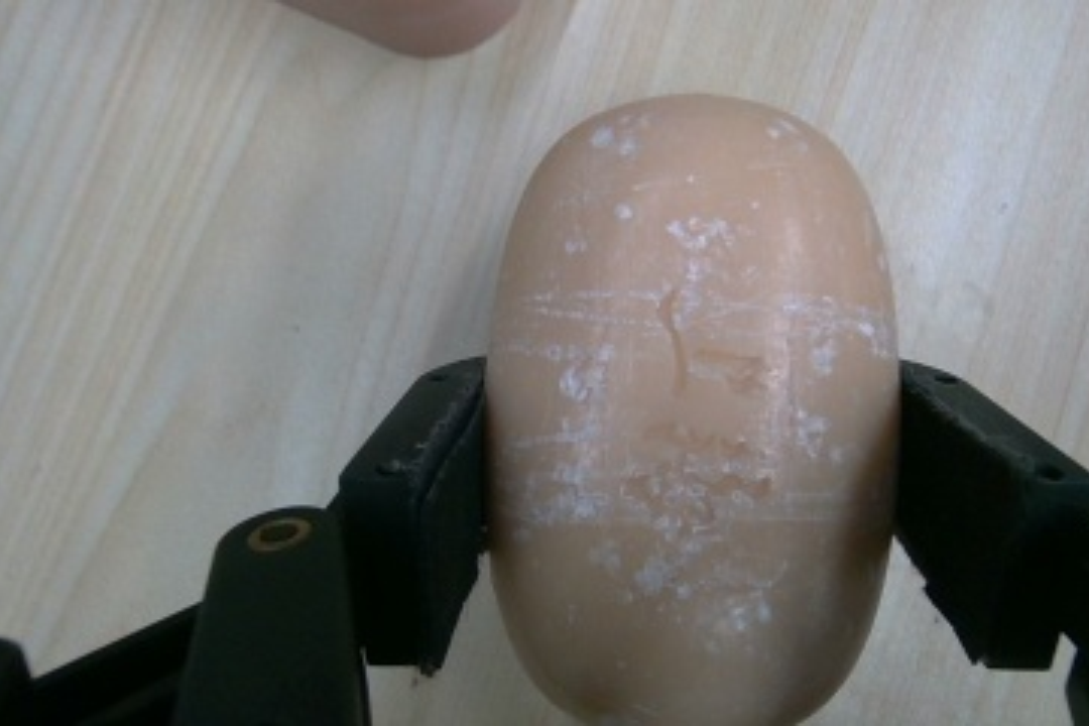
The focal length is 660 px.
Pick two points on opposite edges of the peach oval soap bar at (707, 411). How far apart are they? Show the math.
Real size ≈ 5.1 cm
Endpoints: (488, 411), (896, 411)
Apparent size = 896 - 488 = 408 px
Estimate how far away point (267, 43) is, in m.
0.14
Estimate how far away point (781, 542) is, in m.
0.07
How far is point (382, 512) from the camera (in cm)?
6.5
